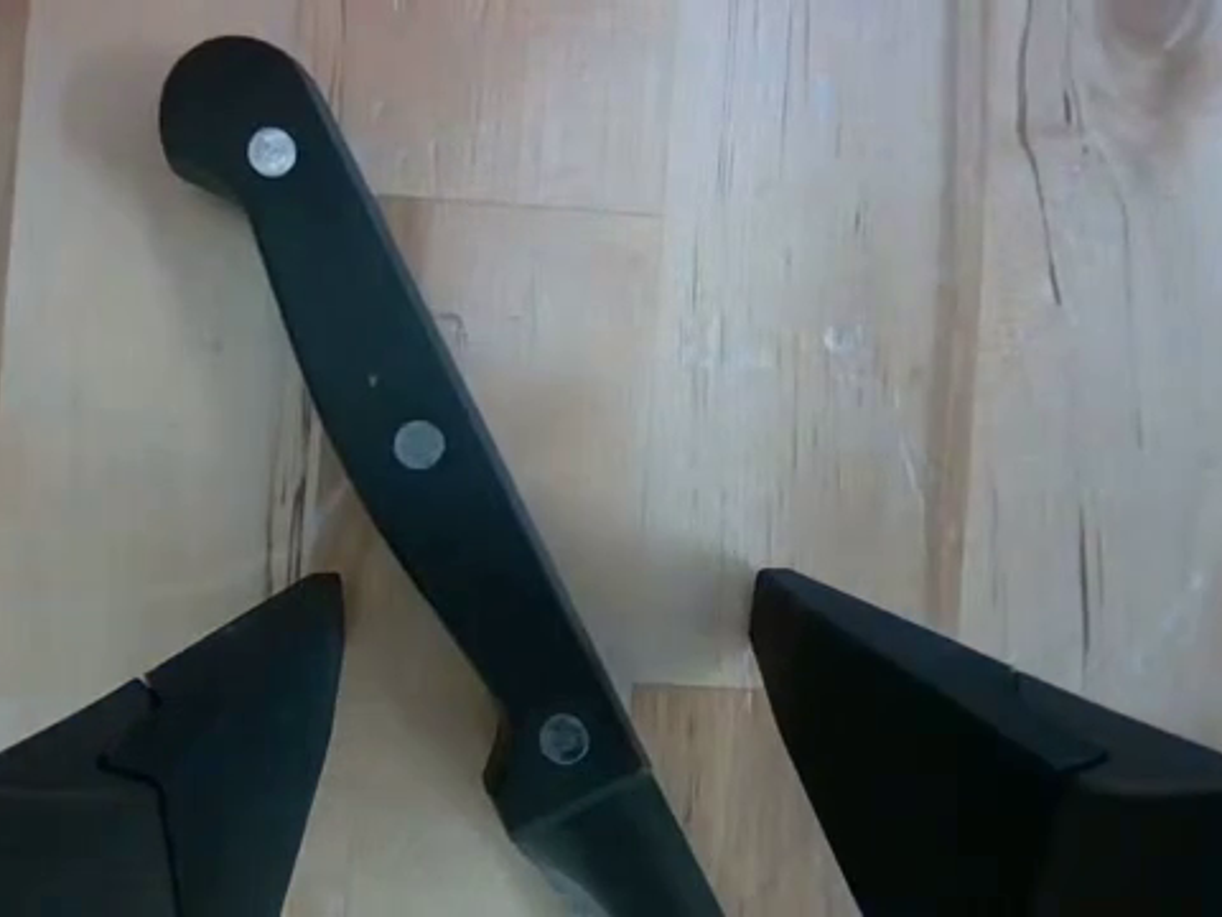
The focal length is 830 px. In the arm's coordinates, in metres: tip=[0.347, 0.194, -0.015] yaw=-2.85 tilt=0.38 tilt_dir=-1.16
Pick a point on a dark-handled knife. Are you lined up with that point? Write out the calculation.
Dark-handled knife: at (416, 459)
Going straight down, the gripper lands at: (569, 600)
Gap right in the picture ≈ -0.019 m
Gap up in the picture ≈ 0.018 m
Picture right, in the arm's axes = (cos(yaw), sin(yaw)) = (cos(-2.85), sin(-2.85)) = (-0.958, -0.287)
Picture up, in the arm's axes = (-sin(yaw), cos(yaw)) = (0.287, -0.958)
Move = gap right × picture right + gap up × picture up = -0.019 × (-0.958, -0.287) + 0.018 × (0.287, -0.958) = (0.023, -0.012) m
New position = tip + move = (0.347, 0.194) + (0.023, -0.012) = (0.370, 0.182) m
Length of the move = √(0.023² + (-0.012)²) = 0.026 m
Lined up (within 0.02 m)? 0.026 ≥ 0.02, so no
